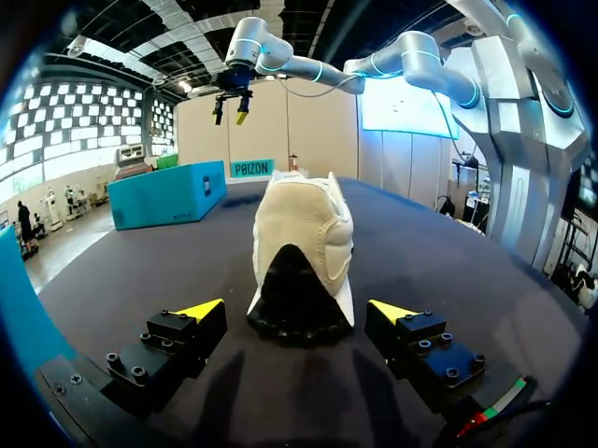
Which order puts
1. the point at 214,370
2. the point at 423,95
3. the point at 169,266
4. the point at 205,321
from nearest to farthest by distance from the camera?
the point at 205,321 → the point at 214,370 → the point at 169,266 → the point at 423,95

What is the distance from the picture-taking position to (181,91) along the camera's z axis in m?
4.455

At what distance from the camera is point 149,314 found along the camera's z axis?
0.506 feet

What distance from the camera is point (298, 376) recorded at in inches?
4.35

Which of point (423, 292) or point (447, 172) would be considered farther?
point (447, 172)

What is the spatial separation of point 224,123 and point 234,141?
287mm

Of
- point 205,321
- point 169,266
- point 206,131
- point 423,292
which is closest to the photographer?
point 205,321

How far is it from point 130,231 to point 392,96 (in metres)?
2.251

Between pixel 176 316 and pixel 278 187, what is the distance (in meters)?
0.091

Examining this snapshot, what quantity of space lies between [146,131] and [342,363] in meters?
7.089

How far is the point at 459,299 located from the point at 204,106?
2.929m

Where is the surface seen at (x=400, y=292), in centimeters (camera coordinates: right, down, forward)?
(11.4, 7.1, 18.9)

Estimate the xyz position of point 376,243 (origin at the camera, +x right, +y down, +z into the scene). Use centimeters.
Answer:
(12.9, 2.4, 30.6)

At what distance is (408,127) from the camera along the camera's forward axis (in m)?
1.544

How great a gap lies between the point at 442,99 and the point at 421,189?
1.379m

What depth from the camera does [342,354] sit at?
12.7 cm

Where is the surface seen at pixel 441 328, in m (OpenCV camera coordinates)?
(0.063, 0.043, 0.061)

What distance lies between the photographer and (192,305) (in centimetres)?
17.7

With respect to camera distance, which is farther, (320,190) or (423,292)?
(423,292)

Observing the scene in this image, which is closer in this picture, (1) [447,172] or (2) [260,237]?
(2) [260,237]

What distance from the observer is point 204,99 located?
6.630 ft

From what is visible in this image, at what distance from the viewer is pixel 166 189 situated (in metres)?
0.392

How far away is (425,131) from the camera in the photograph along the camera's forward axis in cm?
145.8
